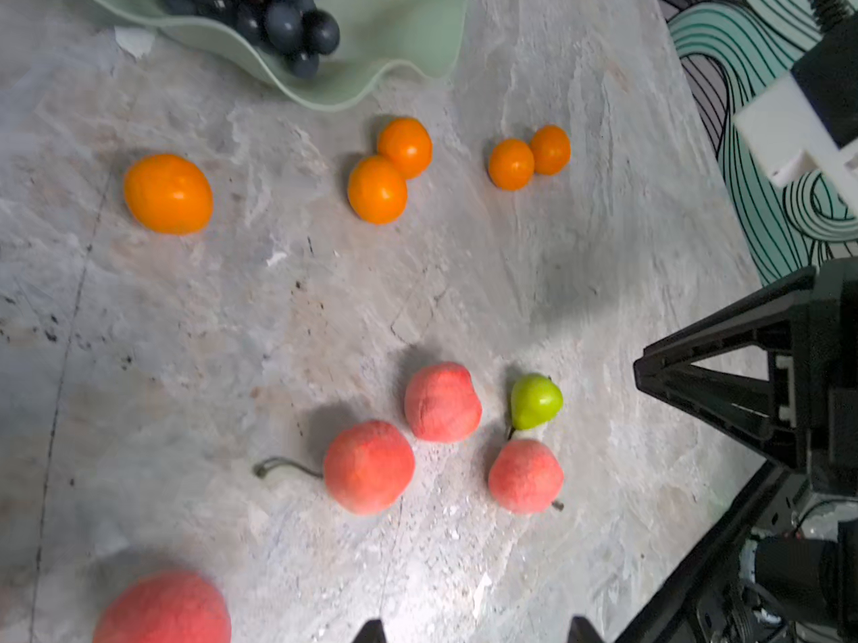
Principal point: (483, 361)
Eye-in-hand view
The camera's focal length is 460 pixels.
Give the 3D coordinates of the green pear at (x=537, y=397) relative to the camera origin, in inches, with the axis convention x right, y down, z forward.
(1.5, 0.5, 11.0)
